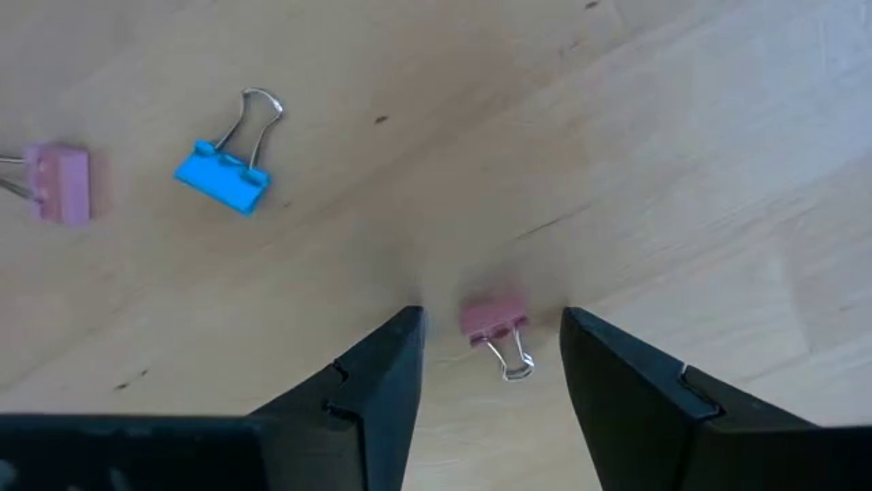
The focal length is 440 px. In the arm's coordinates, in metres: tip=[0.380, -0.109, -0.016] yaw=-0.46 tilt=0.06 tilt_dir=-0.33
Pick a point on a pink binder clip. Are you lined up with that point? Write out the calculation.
Pink binder clip: at (495, 319)
Spot straight below the gripper: (480, 327)
Error right in the picture ≈ 0.003 m
Error up in the picture ≈ 0.006 m
Picture right, in the arm's axes = (cos(yaw), sin(yaw)) = (cos(-0.46), sin(-0.46)) = (0.896, -0.444)
Picture up, in the arm's axes = (-sin(yaw), cos(yaw)) = (0.444, 0.896)
Move = error right · picture right + error up · picture up = 0.003 · (0.896, -0.444) + 0.006 · (0.444, 0.896) = (0.005, 0.004) m
Goal = tip + move = (0.380, -0.109) + (0.005, 0.004) = (0.385, -0.105) m
Length of the move = √(0.005² + 0.004²) = 0.006 m
Lined up (within 0.02 m)? 0.006 < 0.02, so yes
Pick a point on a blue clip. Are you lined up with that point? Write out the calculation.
Blue clip: at (228, 179)
Spot straight below the gripper: (480, 327)
Error right in the picture ≈ -0.052 m
Error up in the picture ≈ 0.040 m
Picture right, in the arm's axes = (cos(yaw), sin(yaw)) = (cos(-0.46), sin(-0.46)) = (0.896, -0.444)
Picture up, in the arm's axes = (-sin(yaw), cos(yaw)) = (0.444, 0.896)
Move = error right · picture right + error up · picture up = -0.052 · (0.896, -0.444) + 0.040 · (0.444, 0.896) = (-0.029, 0.059) m
Goal = tip + move = (0.380, -0.109) + (-0.029, 0.059) = (0.351, -0.050) m
Length of the move = √((-0.029)² + 0.059²) = 0.066 m
Lined up (within 0.02 m)? 0.066 ≥ 0.02, so no
